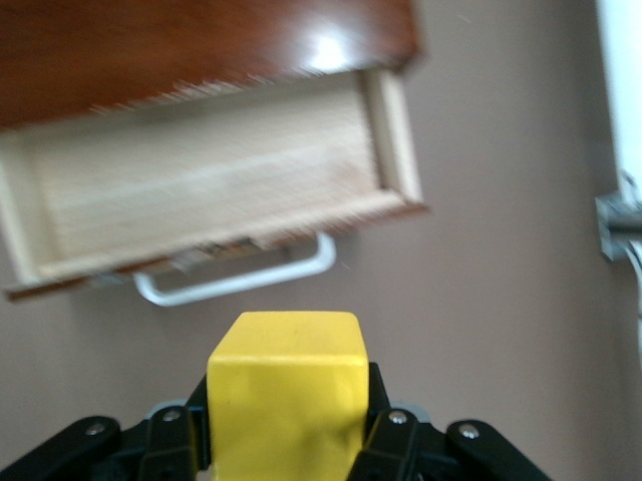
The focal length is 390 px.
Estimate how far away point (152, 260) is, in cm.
28.9
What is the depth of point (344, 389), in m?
0.122
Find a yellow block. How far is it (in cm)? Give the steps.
Location: (288, 371)
Edges: (208, 396), (367, 396)
Span in the image = 367 - 208 = 159 px
Physical span ≈ 5.0 cm
Distance = focal length · physical span / span in the image = 390 · 5.0 / 159 = 12.3 cm
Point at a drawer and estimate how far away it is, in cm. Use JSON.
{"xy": [213, 174], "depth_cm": 35.4}
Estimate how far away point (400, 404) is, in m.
0.533
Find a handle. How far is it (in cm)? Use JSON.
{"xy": [311, 266], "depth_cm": 34.2}
